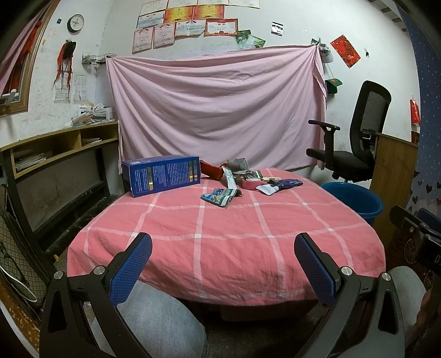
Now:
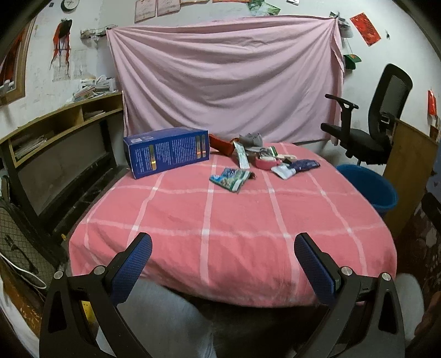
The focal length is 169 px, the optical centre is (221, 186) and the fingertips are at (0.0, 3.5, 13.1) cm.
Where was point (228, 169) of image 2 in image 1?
[218, 189]
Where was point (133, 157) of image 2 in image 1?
[132, 176]
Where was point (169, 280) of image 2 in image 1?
[164, 282]
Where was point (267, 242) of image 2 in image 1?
[253, 242]
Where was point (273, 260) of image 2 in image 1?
[260, 255]
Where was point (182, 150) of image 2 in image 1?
[176, 173]
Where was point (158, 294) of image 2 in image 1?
[153, 295]
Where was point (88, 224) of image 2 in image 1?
[89, 231]
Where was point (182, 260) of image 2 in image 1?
[176, 260]
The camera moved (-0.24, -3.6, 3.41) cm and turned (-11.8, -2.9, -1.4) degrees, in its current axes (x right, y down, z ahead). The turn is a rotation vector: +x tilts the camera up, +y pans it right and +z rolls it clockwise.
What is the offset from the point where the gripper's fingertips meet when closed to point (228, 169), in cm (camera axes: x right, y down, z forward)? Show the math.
Same point in image 1: (218, 189)
Lens distortion: small
Corrected for the turn = (218, 189) rotated by (11.8, 2.9, 1.4) degrees = (227, 154)
Shift in y = 154 - 169 = -15 px
Pixels from centre = 154 - 186 = -32 px
Depth = (focal length × move down - pixels from centre × move ahead) / shift = (169 × (-3.6) - (-32) × 3.41) / (-15) = (-608.4 - (-109.12)) / (-15) = -499.28 / (-15) = 33.3 cm
Right of the camera = (x - centre x) × depth / focal length = (228 - 221) × 33.3 / 169 = 1.4 cm
Down from the camera = (y - centre y) × depth / focal length = (169 - 186) × 33.3 / 169 = -3.3 cm
Offset = (right, down, depth) - fingertips = (1.4, -3.3, 33.3) - (0.0, 3.5, 13.1) = (1.4, -6.8, 20.2) cm
Would the fingertips close on that exact spot? no
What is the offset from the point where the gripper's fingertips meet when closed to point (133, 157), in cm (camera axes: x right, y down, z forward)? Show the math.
Same point in image 1: (132, 176)
Lens distortion: too large to triangulate
Depth ≈ 29.6 cm
Right of the camera ≈ -17.2 cm
Down from the camera ≈ -5.7 cm
Offset = (right, down, depth) - fingertips = (-17.2, -5.7, 29.6) - (0.0, 3.5, 13.1) = (-17.2, -9.2, 16.5) cm
Would the fingertips close on that exact spot? no
